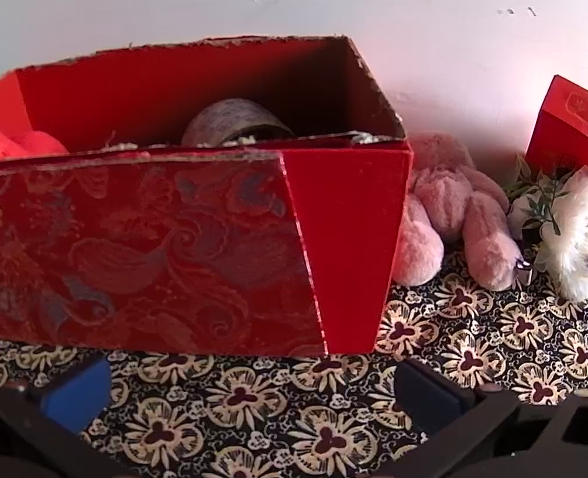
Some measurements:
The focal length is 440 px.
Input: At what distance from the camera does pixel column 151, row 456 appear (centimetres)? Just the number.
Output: 20.2
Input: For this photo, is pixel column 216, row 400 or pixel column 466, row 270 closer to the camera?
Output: pixel column 216, row 400
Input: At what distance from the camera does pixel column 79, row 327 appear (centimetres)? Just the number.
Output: 23.6
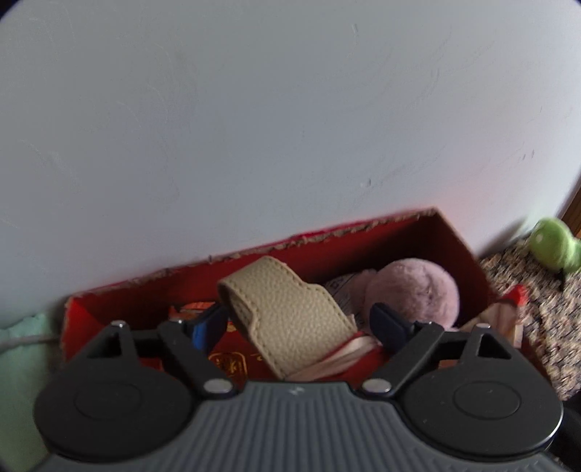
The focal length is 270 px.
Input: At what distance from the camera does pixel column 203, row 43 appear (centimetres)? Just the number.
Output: 10.1
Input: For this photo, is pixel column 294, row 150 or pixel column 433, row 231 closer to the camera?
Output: pixel column 294, row 150
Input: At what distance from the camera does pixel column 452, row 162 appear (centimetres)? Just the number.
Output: 20.3
